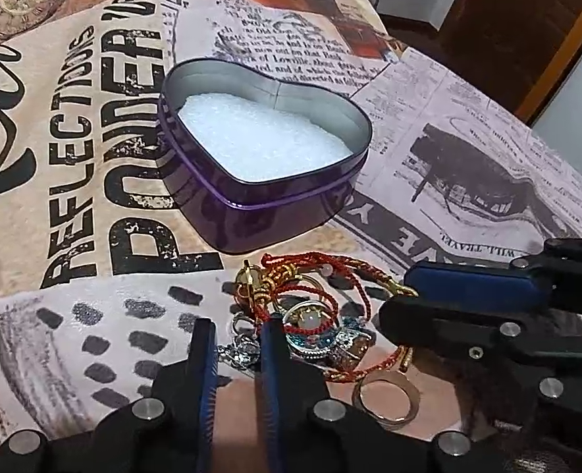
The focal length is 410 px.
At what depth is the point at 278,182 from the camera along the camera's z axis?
0.463ft

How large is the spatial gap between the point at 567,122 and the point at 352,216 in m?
1.175

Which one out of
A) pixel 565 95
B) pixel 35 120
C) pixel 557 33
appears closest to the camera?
pixel 35 120

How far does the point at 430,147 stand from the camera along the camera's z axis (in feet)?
0.816

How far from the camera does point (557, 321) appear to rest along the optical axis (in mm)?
145

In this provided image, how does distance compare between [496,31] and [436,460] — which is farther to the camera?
[496,31]

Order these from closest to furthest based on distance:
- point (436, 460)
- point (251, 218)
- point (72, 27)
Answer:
point (436, 460) < point (251, 218) < point (72, 27)

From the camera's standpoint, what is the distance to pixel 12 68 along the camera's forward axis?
0.705 ft

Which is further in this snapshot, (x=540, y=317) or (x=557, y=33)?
(x=557, y=33)

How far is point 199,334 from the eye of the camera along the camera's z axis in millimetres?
108

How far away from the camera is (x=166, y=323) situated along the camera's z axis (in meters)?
0.126

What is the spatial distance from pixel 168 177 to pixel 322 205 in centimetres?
6.6

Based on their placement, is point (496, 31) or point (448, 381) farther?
point (496, 31)

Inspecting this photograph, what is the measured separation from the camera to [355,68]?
294mm

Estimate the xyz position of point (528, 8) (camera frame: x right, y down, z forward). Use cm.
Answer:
(115.6, -104.4, 143.8)

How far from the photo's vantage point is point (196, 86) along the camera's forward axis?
18.2 centimetres

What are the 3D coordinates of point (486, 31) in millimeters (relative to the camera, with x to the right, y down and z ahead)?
(1021, -1016, 1690)

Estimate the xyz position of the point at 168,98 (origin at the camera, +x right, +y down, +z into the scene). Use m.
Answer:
(-0.053, -0.061, 0.166)

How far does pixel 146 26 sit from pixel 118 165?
0.446ft

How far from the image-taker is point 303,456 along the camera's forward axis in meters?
0.071

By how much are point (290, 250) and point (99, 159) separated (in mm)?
98

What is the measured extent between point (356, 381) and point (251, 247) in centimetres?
6.5

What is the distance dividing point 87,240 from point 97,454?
94 millimetres
